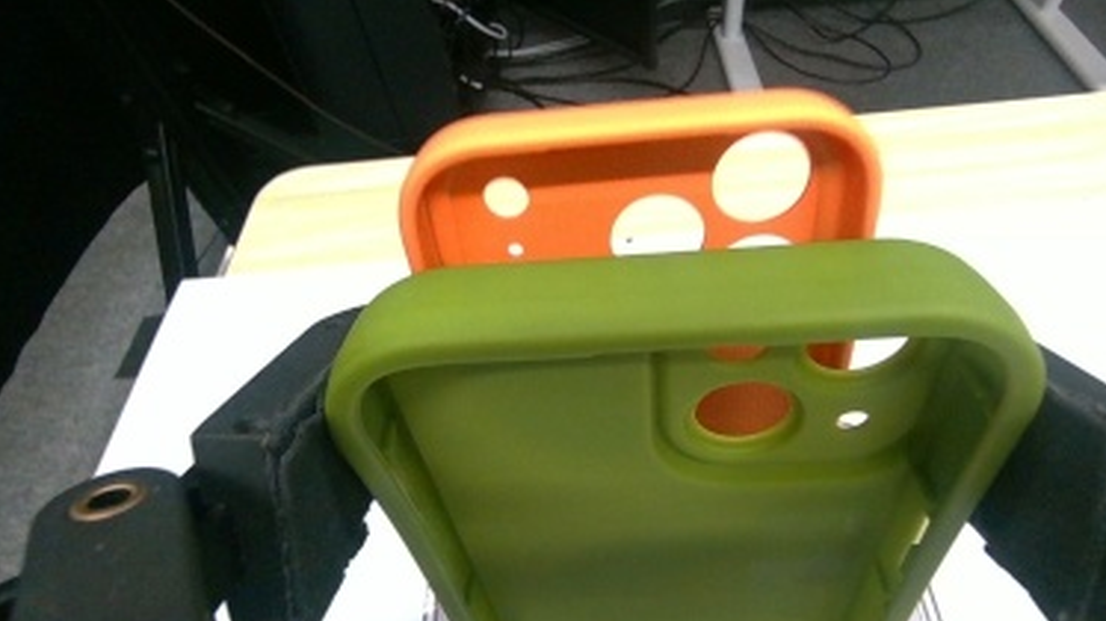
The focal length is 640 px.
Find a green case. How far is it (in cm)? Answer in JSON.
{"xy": [622, 527], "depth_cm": 9.1}
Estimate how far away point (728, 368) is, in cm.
7.4
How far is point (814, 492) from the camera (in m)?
0.087
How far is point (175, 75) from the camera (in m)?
0.990
